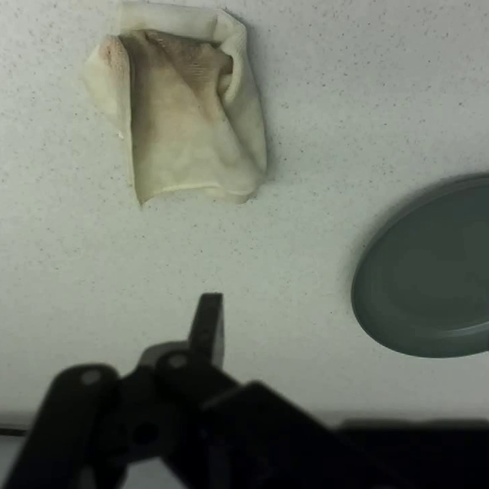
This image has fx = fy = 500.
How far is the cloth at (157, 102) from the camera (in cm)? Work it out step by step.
Physical size ≈ 14.0 cm
Edge pixels: (95, 103), (259, 101)
Size in the image = √((259 − 95)² + (103 − 101)²) = 164 px
Depth = focal length × physical size / size in the image = 500 × 14.0 / 164 = 42.7 cm
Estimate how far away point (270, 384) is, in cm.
69.0
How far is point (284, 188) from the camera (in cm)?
48.7
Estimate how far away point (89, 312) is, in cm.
58.8
